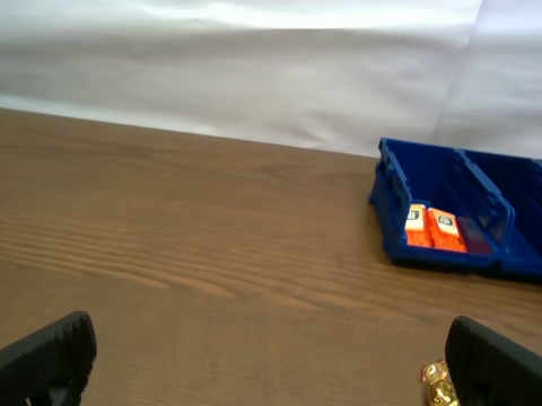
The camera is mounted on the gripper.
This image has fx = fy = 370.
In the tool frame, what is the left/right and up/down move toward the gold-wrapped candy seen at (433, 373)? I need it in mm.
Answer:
117 millimeters right, 156 millimeters down
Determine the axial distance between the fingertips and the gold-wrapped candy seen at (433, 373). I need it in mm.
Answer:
120 millimeters
